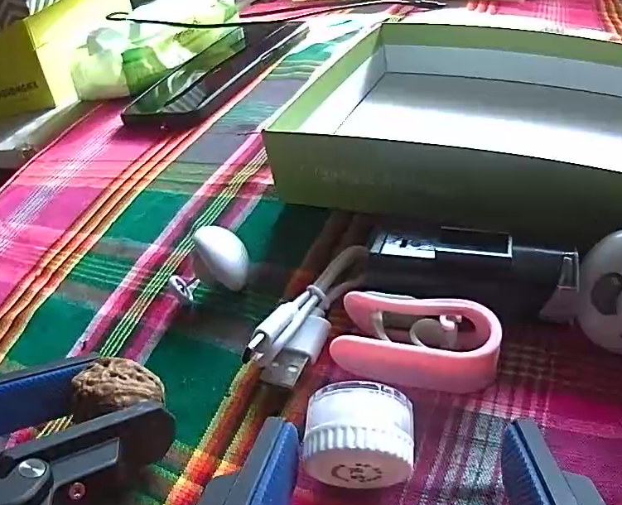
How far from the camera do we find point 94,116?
0.374 metres

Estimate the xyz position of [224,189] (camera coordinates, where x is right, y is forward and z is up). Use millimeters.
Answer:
(-42, 244, 30)

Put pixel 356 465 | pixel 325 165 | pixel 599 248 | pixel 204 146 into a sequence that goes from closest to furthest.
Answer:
pixel 356 465
pixel 599 248
pixel 325 165
pixel 204 146

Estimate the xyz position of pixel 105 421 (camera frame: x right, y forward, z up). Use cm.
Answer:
(-5.6, 12.2, -4.3)

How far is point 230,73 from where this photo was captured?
0.349 meters

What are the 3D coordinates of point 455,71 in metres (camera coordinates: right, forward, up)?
(0.084, 0.287, 0.112)

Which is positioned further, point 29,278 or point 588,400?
point 29,278

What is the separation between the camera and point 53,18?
0.393 metres

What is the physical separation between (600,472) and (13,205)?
34.2 centimetres

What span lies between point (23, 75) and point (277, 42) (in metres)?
0.257

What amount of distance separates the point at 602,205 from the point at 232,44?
0.347 m

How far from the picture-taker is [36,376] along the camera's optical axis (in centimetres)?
13.9

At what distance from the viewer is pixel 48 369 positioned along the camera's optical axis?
0.468 ft

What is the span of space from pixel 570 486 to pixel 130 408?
11.1 cm

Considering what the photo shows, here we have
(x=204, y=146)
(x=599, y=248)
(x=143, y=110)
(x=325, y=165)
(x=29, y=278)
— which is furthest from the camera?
(x=143, y=110)

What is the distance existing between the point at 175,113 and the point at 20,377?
0.698 feet

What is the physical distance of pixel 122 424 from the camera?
0.124m

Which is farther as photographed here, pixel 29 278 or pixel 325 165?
pixel 29 278

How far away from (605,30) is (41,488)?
1.545ft

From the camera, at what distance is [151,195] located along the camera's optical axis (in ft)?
0.842

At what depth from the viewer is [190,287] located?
0.645ft

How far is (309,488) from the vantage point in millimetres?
126

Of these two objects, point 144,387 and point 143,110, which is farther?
point 143,110
